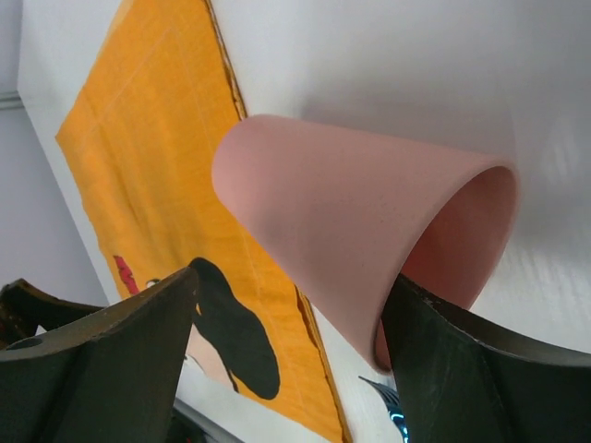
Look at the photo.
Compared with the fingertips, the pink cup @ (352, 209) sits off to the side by 0.022m right.
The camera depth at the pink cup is 0.116m.
